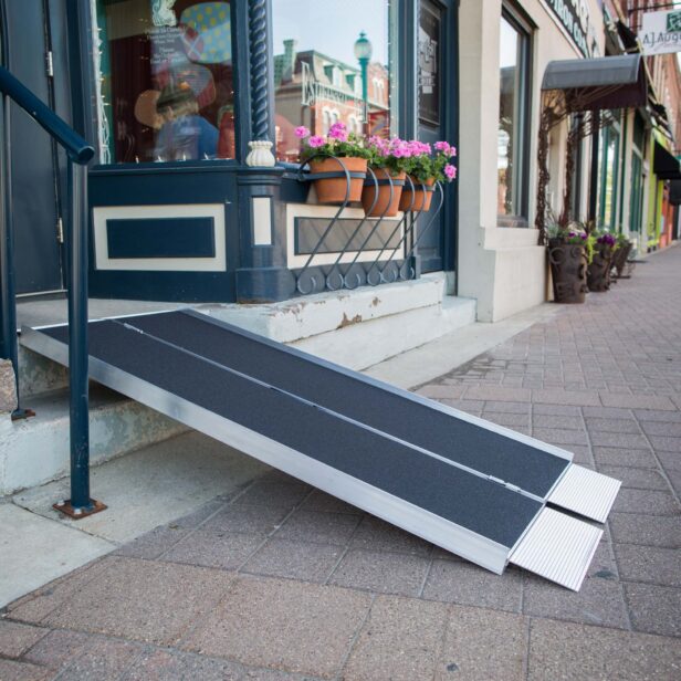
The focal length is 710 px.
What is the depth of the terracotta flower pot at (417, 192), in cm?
563.3
